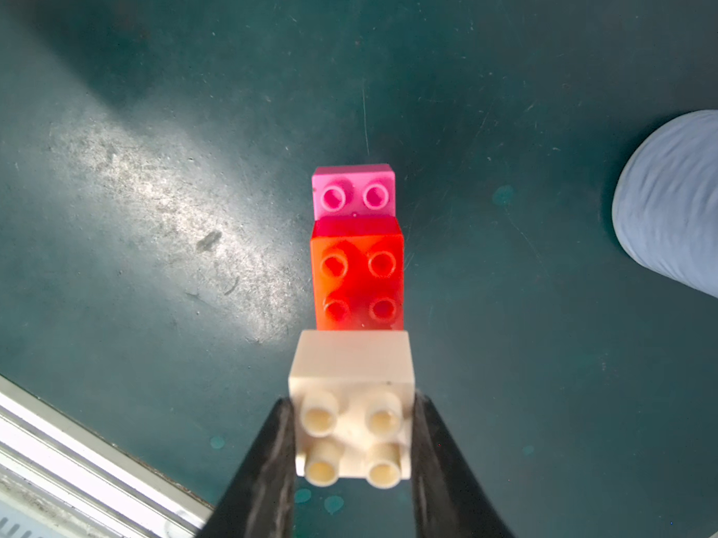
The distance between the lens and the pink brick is 13.5 centimetres.
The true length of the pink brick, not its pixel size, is 3.2 centimetres.
